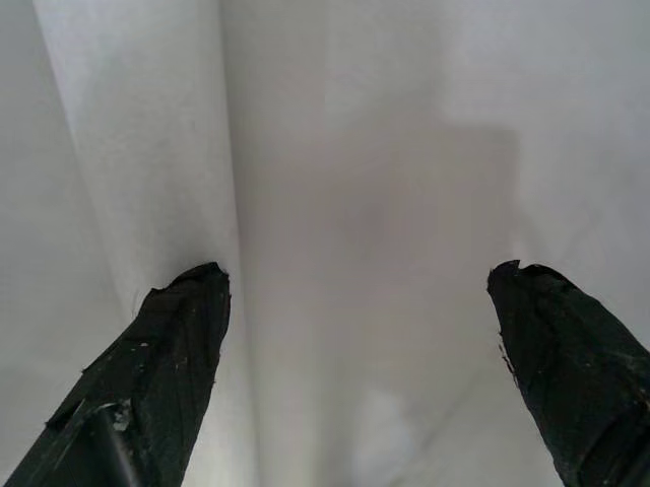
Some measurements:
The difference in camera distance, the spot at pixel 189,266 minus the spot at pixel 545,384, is 2.0 centimetres.
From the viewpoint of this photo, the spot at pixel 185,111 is 8.5 centimetres away.
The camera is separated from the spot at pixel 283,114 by 11.7 centimetres.
